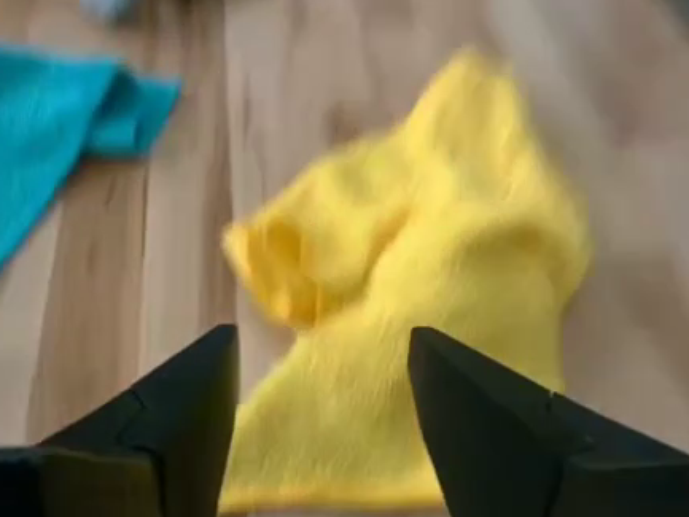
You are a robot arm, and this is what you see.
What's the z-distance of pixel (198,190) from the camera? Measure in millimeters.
273
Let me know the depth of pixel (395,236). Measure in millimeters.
253
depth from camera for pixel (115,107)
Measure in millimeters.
276
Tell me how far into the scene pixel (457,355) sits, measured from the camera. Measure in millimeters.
91
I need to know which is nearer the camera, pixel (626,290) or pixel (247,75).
pixel (626,290)
